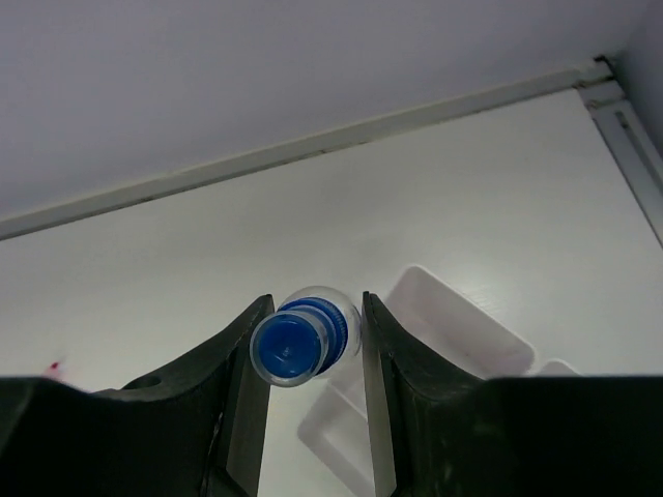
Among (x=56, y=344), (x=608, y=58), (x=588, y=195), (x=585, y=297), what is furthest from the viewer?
(x=608, y=58)

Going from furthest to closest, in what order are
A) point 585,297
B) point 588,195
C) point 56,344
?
1. point 56,344
2. point 588,195
3. point 585,297

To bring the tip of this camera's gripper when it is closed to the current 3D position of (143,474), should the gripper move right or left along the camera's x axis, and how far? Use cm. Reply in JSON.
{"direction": "left", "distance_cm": 2.0}

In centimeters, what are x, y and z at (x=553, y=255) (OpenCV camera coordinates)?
(20.6, 0.4, 38.2)

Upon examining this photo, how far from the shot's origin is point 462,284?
38.6 cm

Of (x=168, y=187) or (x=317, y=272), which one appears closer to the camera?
(x=317, y=272)

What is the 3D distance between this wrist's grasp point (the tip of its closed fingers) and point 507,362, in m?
0.17

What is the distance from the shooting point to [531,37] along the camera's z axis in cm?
41.8

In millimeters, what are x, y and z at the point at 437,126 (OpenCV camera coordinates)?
(116, -138, 453)

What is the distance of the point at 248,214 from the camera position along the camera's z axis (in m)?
0.45

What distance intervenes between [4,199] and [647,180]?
0.72 m

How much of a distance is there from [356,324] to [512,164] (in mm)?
357

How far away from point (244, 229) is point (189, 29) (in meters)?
0.20

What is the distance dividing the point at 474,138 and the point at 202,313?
0.34 metres

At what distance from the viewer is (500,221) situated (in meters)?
0.40

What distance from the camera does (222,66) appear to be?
15.00 inches

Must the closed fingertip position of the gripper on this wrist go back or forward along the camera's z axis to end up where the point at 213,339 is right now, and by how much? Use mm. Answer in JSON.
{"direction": "back", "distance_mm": 46}

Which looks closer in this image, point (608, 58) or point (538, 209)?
point (538, 209)

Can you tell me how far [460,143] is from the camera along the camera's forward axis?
1.444 feet

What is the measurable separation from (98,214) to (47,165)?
0.07 meters

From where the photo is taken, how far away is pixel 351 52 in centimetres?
39.3

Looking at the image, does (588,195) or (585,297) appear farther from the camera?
(588,195)

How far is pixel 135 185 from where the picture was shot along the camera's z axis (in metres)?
0.50

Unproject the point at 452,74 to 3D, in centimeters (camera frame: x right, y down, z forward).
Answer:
(12.9, -19.3, 44.3)

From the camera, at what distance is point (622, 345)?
0.35 meters

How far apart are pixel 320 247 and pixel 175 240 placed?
0.545 feet

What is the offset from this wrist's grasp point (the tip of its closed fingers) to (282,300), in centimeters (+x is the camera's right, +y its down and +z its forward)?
(-4.6, 3.0, 26.1)
